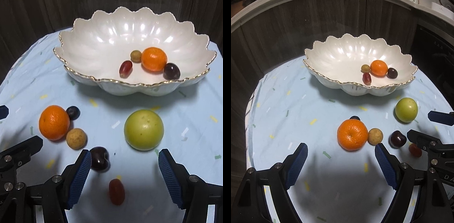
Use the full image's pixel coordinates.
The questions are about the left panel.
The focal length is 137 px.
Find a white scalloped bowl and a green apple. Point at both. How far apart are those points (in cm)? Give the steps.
White scalloped bowl: pixel (100, 36), depth ≈ 27.9 cm
Green apple: pixel (144, 129), depth ≈ 14.2 cm
Gap in the image plane ≈ 21.4 cm
Depth gap = 27.9 − 14.2 = 13.7 cm
Total distance = √(gap in the image plane² + depth gap²) = √(21.4² + 13.7²) = 25.4 cm
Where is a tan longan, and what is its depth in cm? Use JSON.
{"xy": [76, 138], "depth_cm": 16.0}
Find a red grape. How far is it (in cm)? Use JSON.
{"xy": [117, 191], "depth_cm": 13.4}
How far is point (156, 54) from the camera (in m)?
0.206
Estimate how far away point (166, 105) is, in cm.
20.0
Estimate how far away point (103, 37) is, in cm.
28.2
